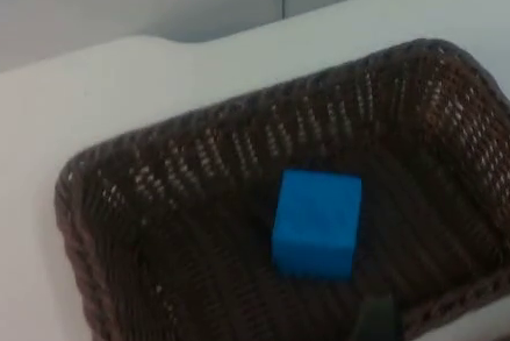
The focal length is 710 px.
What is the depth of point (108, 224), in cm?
44.1
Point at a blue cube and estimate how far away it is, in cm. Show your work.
Location: (314, 235)
Edge pixels: (310, 276), (321, 173)
Apparent size = √((321 − 310)² + (276 − 173)²) = 104 px
Physical size ≈ 6.7 cm
Distance from the camera = focal length × physical size ÷ apparent size = 710 × 6.7 ÷ 104 = 45.7 cm
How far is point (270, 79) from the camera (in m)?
0.57
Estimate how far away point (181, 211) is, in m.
0.48
